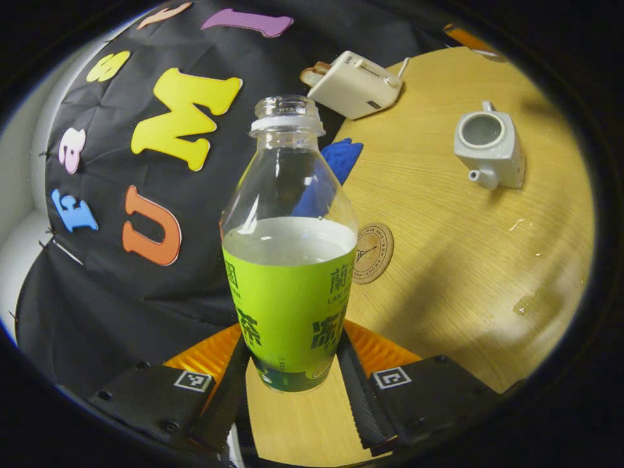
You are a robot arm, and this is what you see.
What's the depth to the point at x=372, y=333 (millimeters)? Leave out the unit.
116

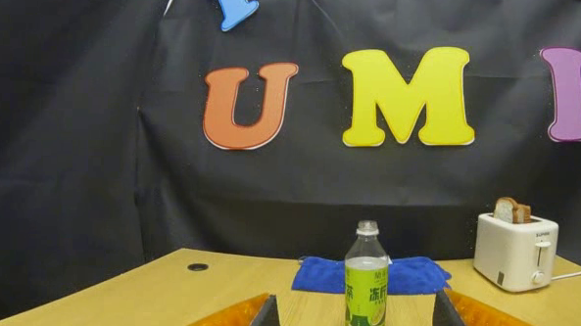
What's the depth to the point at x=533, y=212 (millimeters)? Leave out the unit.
607

